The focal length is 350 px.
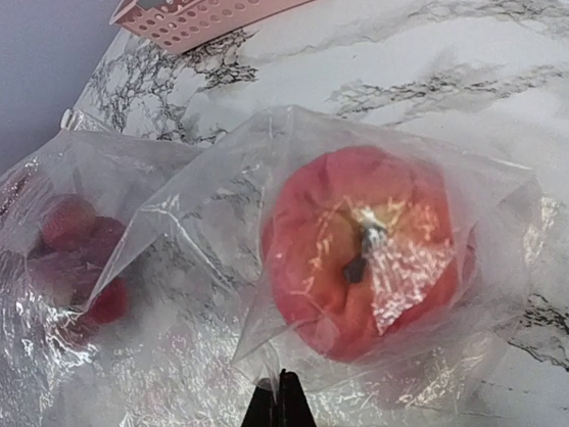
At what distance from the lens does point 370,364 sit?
120mm

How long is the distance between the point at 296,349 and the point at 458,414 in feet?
0.238

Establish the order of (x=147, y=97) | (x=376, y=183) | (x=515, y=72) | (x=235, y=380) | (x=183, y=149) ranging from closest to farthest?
(x=376, y=183)
(x=515, y=72)
(x=235, y=380)
(x=183, y=149)
(x=147, y=97)

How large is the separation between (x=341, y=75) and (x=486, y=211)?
115 mm

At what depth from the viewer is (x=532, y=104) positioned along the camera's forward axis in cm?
11.9

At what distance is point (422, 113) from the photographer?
15.1 centimetres

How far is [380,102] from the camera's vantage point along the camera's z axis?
167 millimetres

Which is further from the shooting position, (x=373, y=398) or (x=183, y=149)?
(x=183, y=149)

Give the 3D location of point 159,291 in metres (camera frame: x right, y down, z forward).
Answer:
(-0.083, 0.052, 0.220)

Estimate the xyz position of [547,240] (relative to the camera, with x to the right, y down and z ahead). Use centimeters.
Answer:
(9.6, 1.0, 10.3)

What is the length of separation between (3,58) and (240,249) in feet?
2.372

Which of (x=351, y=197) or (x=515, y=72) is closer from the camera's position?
(x=351, y=197)

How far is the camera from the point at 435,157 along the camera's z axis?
135mm

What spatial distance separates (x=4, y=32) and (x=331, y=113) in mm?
743

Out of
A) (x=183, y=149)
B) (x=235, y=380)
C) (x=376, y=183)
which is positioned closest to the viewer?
(x=376, y=183)

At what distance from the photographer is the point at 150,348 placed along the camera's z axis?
210 mm

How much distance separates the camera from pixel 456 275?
9.1cm

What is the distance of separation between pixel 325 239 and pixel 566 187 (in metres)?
0.096

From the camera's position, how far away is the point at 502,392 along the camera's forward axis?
96mm

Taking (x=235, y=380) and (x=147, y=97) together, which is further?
(x=147, y=97)

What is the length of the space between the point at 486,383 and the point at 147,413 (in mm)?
198

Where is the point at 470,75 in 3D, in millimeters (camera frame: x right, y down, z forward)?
(88, -64, 141)

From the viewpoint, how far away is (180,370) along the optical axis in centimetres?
18.8
